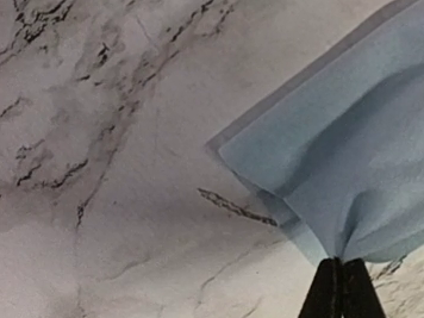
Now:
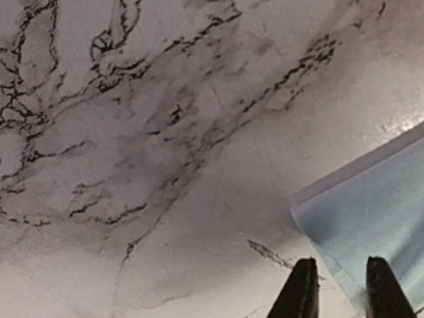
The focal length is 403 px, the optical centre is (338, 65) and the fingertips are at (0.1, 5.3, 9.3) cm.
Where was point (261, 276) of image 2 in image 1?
[220, 229]
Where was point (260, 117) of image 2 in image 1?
[190, 44]
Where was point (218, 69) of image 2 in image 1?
out of view
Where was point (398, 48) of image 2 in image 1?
out of view
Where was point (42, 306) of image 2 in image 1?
[12, 290]
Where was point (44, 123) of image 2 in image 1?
out of view
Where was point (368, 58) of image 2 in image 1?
out of view
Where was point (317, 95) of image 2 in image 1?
[249, 13]
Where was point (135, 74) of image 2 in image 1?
[58, 17]
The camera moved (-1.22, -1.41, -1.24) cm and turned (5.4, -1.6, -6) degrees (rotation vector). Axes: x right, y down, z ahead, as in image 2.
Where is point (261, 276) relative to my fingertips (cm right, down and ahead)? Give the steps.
Match in image 1: (220, 229)
Lens distortion: large, but it has little effect on this depth
Without the rotation = (220, 229) rotated by (-5.4, 1.6, 6) degrees = (208, 260)
Disparity in x = 208 - 261 = -53 px
Pixels from centre = 208 - 338 = -130 px
Depth = (focal length · move right - pixels from centre · move ahead) / disparity = (403 · (-1.22) - (-130) · (-1.24)) / (-53) = (-491.66 - 161.2) / (-53) = -652.86 / (-53) = 12.3 cm
Right of the camera ≈ -2.6 cm
Down from the camera ≈ 7.2 cm
From the fingertips = (right, down, depth) - fingertips = (-2.6, 7.2, 12.3) - (0.1, 5.3, 9.3) = (-2.7, 1.9, 3.0) cm
Between the fingers? no
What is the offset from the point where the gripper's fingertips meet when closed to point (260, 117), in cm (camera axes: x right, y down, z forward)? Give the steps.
Match in image 1: (190, 44)
Lens distortion: too large to triangulate
Depth ≈ 10.9 cm
Right of the camera = (x - centre x) · depth / focal length = (260 - 338) · 10.9 / 403 = -2.1 cm
Down from the camera = (y - centre y) · depth / focal length = (117 - 65) · 10.9 / 403 = 1.4 cm
From the fingertips = (right, down, depth) - fingertips = (-2.1, 1.4, 10.9) - (0.1, 5.3, 9.3) = (-2.2, -3.9, 1.6) cm
Between the fingers? no
